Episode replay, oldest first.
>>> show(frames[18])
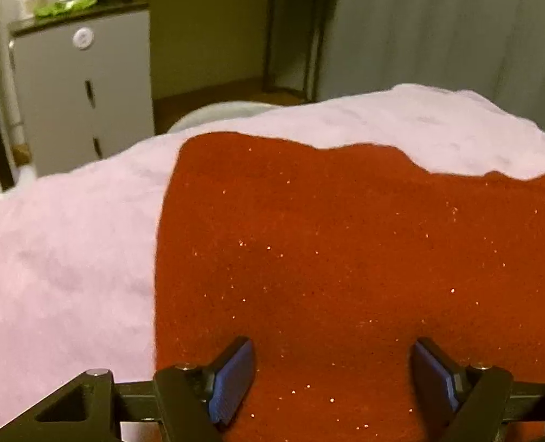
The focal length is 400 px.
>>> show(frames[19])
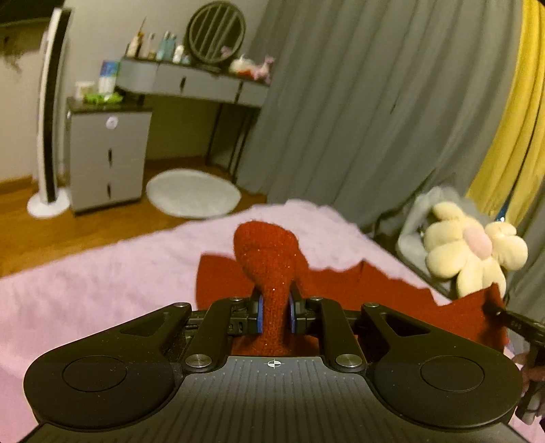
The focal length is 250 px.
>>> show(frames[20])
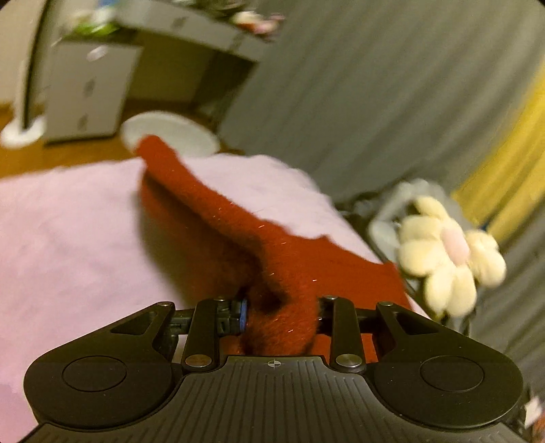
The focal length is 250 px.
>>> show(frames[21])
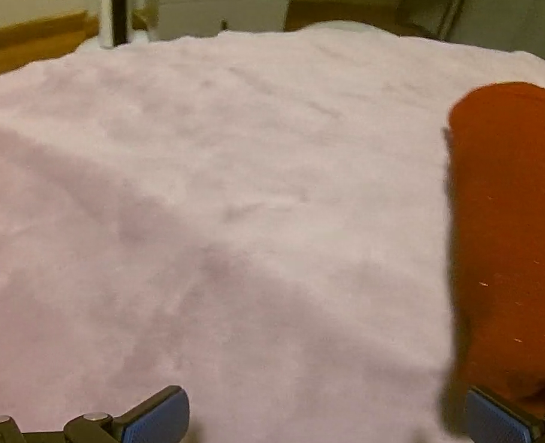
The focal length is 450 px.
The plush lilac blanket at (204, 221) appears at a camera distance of 26.1 cm.
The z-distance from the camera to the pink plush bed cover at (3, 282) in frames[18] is 19.4 cm.
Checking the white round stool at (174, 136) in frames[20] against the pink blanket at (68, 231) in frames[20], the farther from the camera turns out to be the white round stool.
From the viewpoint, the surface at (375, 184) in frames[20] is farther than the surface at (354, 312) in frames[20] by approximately 104.6 cm.
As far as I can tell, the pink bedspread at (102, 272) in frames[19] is 29.1 cm from the camera.
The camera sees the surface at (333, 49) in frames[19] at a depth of 115.8 cm.
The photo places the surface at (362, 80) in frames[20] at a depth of 104.1 cm.
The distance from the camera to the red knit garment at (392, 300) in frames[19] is 42.2 cm.
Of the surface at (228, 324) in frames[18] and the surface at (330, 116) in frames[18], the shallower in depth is the surface at (228, 324) in frames[18].
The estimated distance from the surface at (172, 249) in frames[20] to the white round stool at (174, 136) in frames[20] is 125.6 cm.
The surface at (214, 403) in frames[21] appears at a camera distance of 19.7 cm.
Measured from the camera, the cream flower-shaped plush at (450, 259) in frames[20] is 78.3 cm away.
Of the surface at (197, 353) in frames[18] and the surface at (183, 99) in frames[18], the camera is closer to the surface at (197, 353) in frames[18].
